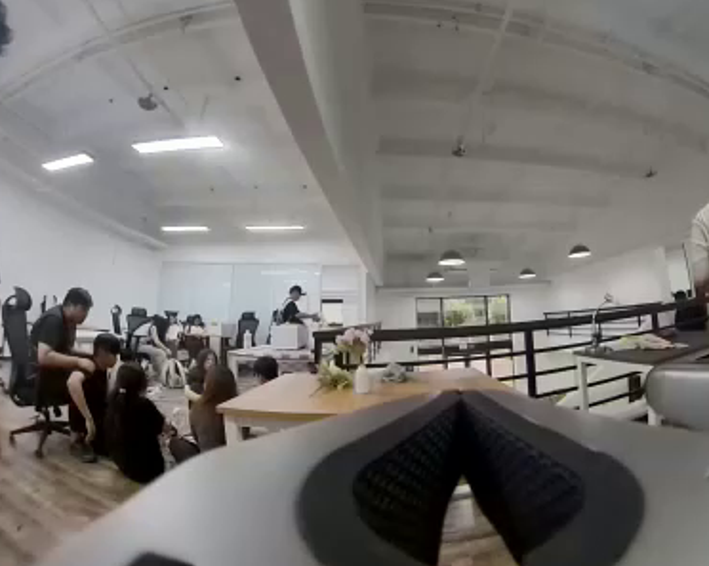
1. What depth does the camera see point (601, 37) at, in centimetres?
around 132.3 centimetres
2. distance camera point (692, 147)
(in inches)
around 85.1 inches
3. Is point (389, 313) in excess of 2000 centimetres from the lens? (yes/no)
no
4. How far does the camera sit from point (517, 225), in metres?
around 5.992 metres
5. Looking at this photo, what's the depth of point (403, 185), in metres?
around 5.268 metres
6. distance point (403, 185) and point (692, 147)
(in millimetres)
around 5285 millimetres
